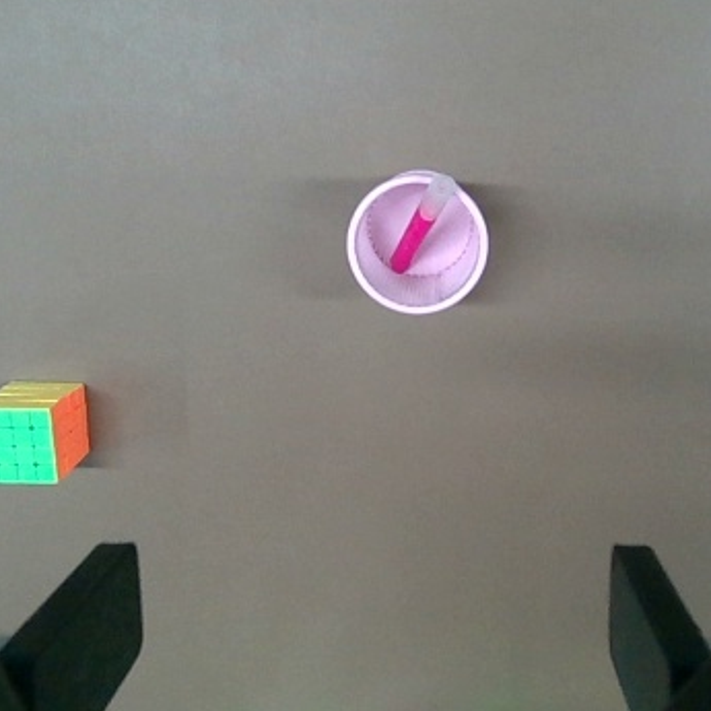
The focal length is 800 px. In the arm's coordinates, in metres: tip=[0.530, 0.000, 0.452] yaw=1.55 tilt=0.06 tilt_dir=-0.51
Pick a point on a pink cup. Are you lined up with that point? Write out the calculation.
Pink cup: at (462, 273)
Going straight down, the gripper lands at: (428, 304)
Offset right in the image ~ 0.023 m
Offset up in the image ~ 0.017 m
Image right, in the arm's axes = (cos(yaw), sin(yaw)) = (cos(1.55), sin(1.55)) = (0.021, 1.000)
Image up, in the arm's axes = (-sin(yaw), cos(yaw)) = (-1.000, 0.021)
Move = offset right * image right + offset up * image up = 0.023 * (0.021, 1.000) + 0.017 * (-1.000, 0.021) = (-0.017, 0.023) m
Target = tip + move = (0.530, 0.000) + (-0.017, 0.023) = (0.513, 0.023) m
Length of the move = sqrt((-0.017)**2 + 0.023**2) = 0.029 m
Lined up (within 0.02 m)? 0.029 >= 0.02, so no
